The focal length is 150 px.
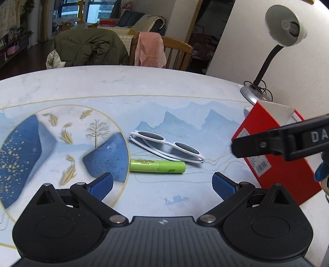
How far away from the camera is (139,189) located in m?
0.197

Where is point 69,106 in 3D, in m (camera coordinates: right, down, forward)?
(-0.191, -0.062, 0.270)

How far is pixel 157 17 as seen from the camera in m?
1.513

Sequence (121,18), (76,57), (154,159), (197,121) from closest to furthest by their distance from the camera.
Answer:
(154,159) < (197,121) < (76,57) < (121,18)

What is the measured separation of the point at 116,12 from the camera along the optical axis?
3154 millimetres

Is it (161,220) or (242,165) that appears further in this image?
(242,165)

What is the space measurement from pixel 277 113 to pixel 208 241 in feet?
1.378

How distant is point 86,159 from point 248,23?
3.658 feet

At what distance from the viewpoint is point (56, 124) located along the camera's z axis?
231 millimetres

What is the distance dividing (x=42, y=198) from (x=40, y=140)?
7.46 inches

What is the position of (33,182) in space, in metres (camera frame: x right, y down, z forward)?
(-0.181, 0.063, 0.152)

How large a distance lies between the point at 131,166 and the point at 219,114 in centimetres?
28.3

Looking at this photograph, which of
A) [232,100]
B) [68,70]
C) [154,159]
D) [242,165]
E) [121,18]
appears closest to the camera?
[154,159]

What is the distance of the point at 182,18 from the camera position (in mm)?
1544

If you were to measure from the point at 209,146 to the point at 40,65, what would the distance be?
286.4cm

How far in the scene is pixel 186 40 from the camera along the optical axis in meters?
1.823

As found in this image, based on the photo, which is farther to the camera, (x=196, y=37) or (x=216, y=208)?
(x=196, y=37)

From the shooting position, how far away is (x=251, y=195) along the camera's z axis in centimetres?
8.0

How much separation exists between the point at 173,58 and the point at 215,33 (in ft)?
11.873

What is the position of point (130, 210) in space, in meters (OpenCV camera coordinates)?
(-0.041, 0.091, 0.174)

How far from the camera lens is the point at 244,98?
535mm

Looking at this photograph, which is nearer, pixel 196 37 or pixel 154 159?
pixel 154 159

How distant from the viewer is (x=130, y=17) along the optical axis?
244.2 centimetres
